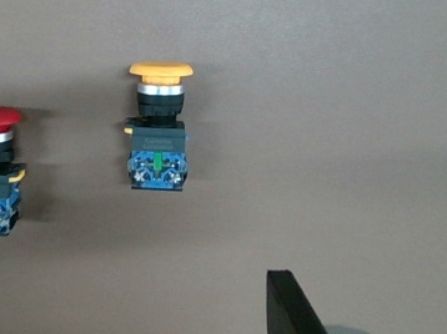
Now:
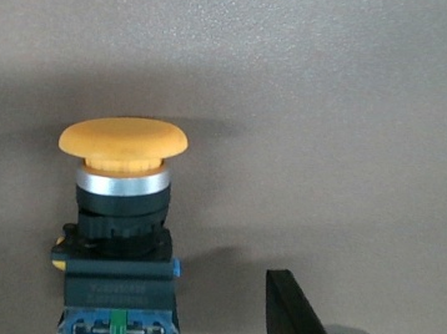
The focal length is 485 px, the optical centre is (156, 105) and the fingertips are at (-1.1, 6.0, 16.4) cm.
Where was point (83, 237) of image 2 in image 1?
[141, 115]
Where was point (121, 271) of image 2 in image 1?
[160, 133]
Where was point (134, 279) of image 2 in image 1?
[166, 137]
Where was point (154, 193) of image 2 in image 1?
[176, 95]
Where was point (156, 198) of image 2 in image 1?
[177, 97]
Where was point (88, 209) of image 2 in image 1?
[143, 102]
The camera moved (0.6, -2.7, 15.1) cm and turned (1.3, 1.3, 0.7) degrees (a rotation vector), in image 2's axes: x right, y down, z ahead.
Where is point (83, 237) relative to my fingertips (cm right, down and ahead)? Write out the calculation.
In image 1: (141, 115)
Lens distortion: small
With the camera's turn undone = (141, 115) rotated by (-1.3, -1.3, -0.7) degrees = (130, 126)
Disparity in y = 126 − 237 = -111 px
Pixels from centre = 126 − 105 = 21 px
Depth = (focal length × move down − pixels from centre × move ahead) / disparity = (485 × (-2.7) − 21 × 15.1) / (-111) = (-1309.5 − 317.1) / (-111) = -1626.6 / (-111) = 14.7 cm
Right of the camera = (x − centre x) × depth / focal length = (83 − 156) × 14.7 / 485 = -2.2 cm
Down from the camera = (y − centre y) × depth / focal length = (237 − 105) × 14.7 / 485 = 4.0 cm
From the fingertips = (right, down, depth) − fingertips = (-2.2, 4.0, 14.7) − (-1.1, 6.0, 16.4) = (-1.1, -2.0, -1.7) cm
Between the fingers? no
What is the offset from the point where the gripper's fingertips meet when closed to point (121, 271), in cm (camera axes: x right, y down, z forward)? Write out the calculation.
In image 1: (160, 133)
Lens distortion: small
With the camera's turn undone = (160, 133) rotated by (-1.3, -1.3, -0.7) degrees = (149, 144)
Disparity in y = 144 − 271 = -127 px
Pixels from centre = 144 − 105 = 39 px
Depth = (focal length × move down − pixels from centre × move ahead) / disparity = (485 × (-2.7) − 39 × 15.1) / (-127) = (-1309.5 − 588.9) / (-127) = -1898.4 / (-127) = 14.9 cm
Right of the camera = (x − centre x) × depth / focal length = (121 − 156) × 14.9 / 485 = -1.1 cm
Down from the camera = (y − centre y) × depth / focal length = (271 − 105) × 14.9 / 485 = 5.1 cm
From the fingertips = (right, down, depth) − fingertips = (-1.1, 5.1, 14.9) − (-1.1, 6.0, 16.4) = (0.0, -0.9, -1.5) cm
Between the fingers? yes
